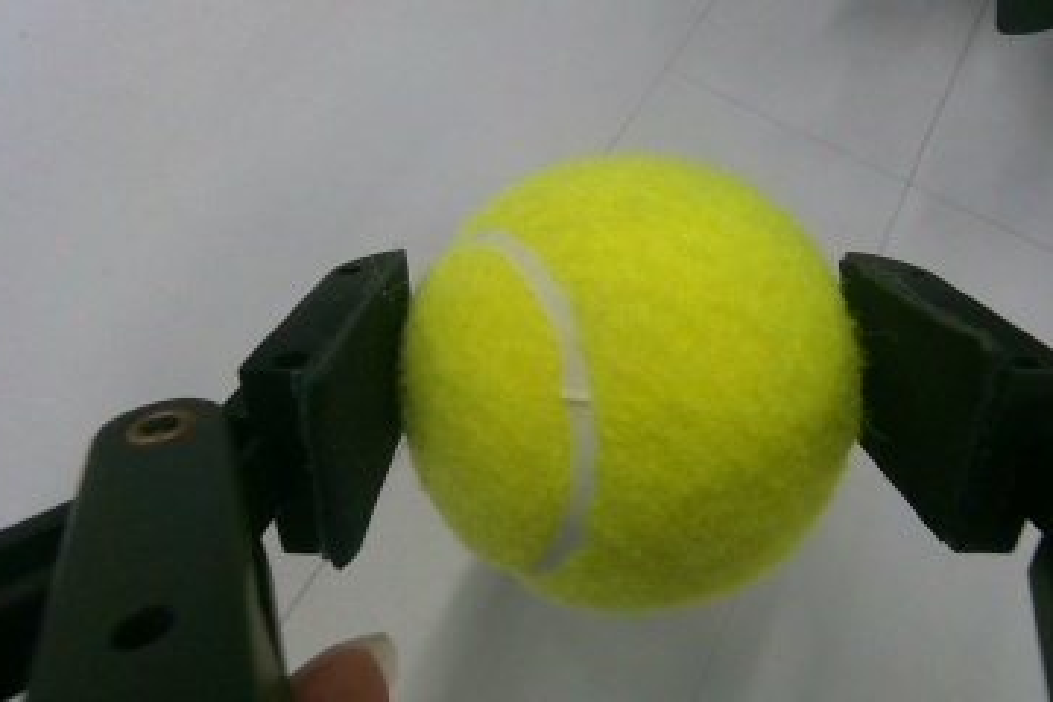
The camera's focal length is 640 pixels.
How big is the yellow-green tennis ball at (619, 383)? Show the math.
Physical size ≈ 6.7 cm
Edge pixels: (405, 383), (858, 383)
Size in the image = 858 - 405 = 453 px
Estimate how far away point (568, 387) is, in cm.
8.1
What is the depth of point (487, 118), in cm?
21.1
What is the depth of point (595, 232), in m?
0.085
